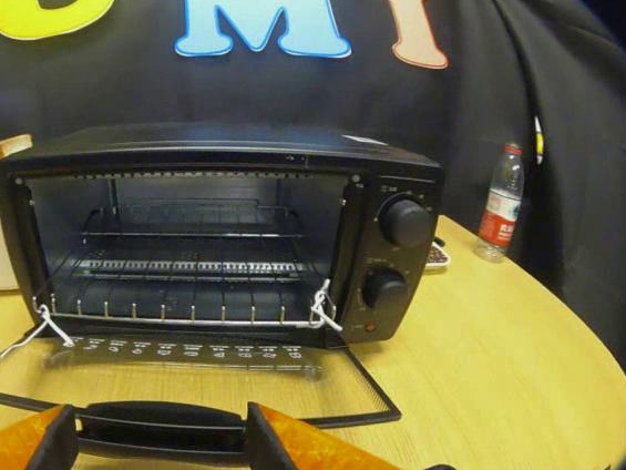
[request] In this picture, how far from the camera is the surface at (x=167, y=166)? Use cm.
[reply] About 20.6 cm
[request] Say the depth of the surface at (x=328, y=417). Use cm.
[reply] About 23.5 cm
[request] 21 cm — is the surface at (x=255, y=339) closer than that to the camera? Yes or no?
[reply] No
